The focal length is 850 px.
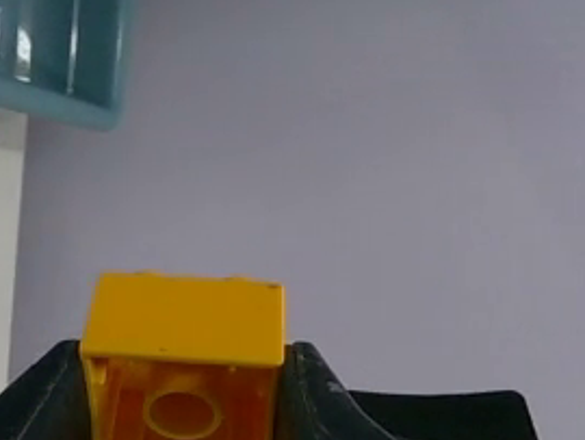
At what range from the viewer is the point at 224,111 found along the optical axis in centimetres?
75.1

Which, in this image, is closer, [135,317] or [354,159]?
[135,317]

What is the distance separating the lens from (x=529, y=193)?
2.323 ft

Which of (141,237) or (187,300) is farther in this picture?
(141,237)

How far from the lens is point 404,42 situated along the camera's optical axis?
727mm

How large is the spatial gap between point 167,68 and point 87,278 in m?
0.205

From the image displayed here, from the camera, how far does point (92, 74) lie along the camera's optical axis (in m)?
0.689

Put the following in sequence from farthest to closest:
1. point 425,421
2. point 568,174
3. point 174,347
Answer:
1. point 568,174
2. point 425,421
3. point 174,347

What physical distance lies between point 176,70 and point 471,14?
254mm

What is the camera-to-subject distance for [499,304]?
2.332 ft

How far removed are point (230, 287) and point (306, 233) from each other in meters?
0.595

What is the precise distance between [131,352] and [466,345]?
24.20 inches

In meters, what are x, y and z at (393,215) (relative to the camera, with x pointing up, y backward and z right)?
(0.003, -0.726, 0.083)

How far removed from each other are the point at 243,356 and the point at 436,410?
0.136 m

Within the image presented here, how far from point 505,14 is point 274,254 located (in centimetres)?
27.3

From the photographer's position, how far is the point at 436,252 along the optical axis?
72.0cm

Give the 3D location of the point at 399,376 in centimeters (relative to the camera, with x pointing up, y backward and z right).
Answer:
(-13.2, -72.1, 8.9)

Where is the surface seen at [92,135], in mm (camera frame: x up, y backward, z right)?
(78, -772, -185)

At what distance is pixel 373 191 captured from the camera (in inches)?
28.69

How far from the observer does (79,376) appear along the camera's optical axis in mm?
130

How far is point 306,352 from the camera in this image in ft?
0.446

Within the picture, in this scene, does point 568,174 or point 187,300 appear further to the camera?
point 568,174

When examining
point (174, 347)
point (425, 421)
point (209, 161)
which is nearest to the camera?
point (174, 347)
